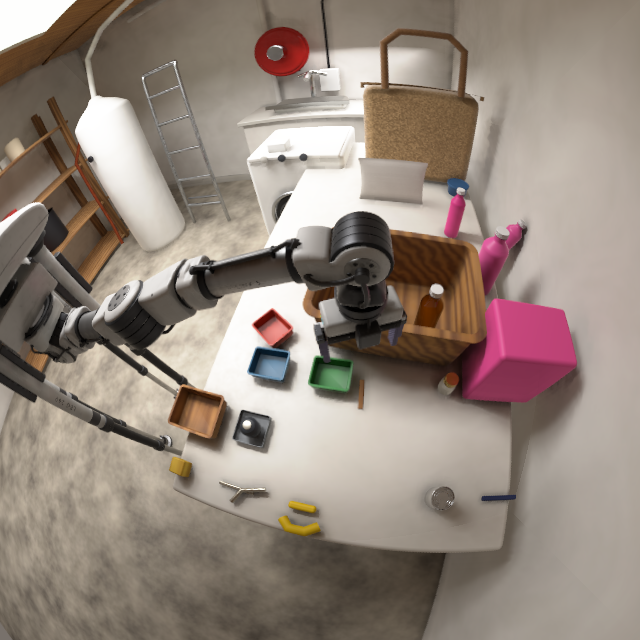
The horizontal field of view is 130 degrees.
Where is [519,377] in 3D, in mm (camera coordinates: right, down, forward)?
(455, 131, 523)

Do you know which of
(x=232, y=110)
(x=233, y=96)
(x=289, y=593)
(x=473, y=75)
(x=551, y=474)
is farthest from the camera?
(x=232, y=110)

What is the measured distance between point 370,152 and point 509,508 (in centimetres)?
161.1

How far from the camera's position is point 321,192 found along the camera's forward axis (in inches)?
51.41

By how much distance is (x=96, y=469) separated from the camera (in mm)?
1320

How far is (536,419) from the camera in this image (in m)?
0.642

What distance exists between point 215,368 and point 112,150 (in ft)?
7.043

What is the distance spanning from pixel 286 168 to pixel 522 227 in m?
1.288

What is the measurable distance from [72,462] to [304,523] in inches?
80.99

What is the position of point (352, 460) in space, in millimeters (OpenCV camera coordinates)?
(81, 351, 642)

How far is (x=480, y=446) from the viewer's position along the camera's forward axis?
609mm

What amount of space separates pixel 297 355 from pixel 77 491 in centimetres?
205.4

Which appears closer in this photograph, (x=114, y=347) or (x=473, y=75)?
(x=114, y=347)

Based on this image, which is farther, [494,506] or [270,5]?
[270,5]

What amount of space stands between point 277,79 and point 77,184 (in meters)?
2.674

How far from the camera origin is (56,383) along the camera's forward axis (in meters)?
1.734

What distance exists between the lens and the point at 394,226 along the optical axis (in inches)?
43.46

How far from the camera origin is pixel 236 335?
2.914 feet

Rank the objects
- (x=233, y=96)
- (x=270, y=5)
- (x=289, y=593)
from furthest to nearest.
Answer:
(x=233, y=96) > (x=270, y=5) > (x=289, y=593)

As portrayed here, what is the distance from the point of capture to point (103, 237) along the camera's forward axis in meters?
2.797

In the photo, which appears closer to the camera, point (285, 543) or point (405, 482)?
point (405, 482)

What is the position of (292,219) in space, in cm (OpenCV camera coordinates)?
(-12.3, -44.8, 119.9)

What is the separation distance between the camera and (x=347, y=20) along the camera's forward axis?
1377 millimetres
